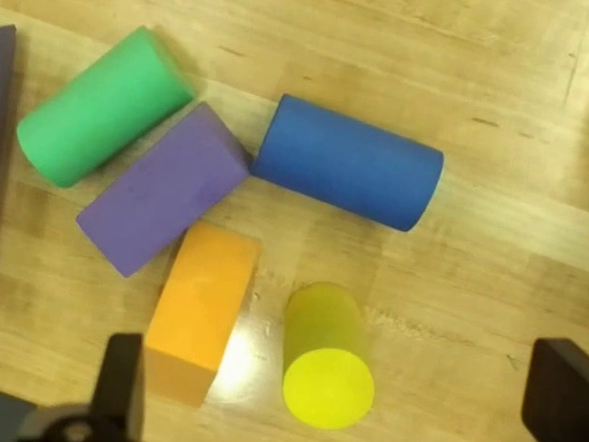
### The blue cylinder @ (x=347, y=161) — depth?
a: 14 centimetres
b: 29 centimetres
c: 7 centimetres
b: 29 centimetres

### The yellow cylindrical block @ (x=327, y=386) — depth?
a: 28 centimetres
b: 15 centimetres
a: 28 centimetres

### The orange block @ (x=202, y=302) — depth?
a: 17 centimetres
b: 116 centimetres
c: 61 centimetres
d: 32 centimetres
d: 32 centimetres

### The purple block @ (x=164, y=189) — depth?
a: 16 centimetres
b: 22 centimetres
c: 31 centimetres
c: 31 centimetres

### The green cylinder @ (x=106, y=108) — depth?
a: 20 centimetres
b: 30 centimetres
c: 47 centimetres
b: 30 centimetres

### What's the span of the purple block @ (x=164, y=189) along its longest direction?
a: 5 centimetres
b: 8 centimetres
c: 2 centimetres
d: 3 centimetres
b: 8 centimetres

